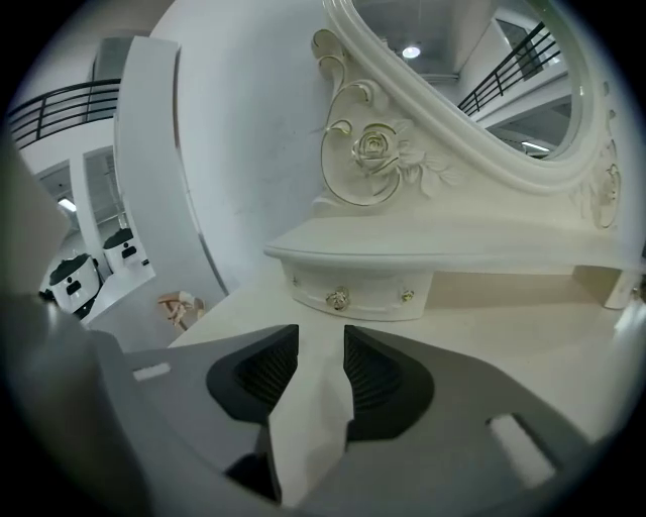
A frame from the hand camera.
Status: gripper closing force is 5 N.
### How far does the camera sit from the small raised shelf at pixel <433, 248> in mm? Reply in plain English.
The small raised shelf at pixel <433, 248> appears at a camera distance of 115 millimetres.

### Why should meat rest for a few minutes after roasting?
Resting helps the meat hold on to its juices when it is cut.

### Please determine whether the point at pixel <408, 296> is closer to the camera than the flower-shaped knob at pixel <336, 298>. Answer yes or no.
yes

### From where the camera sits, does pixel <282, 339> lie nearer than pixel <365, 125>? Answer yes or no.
yes

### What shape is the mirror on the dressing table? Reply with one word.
Oval

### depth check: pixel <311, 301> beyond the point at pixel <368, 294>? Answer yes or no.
yes

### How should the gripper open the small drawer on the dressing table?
Grip its knob gently and pull straight out without twisting.

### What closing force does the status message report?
5 N

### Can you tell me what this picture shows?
A gripper with two black fingertips points at a cream dressing table with a carved mirror, in a white room with a railed upper level.

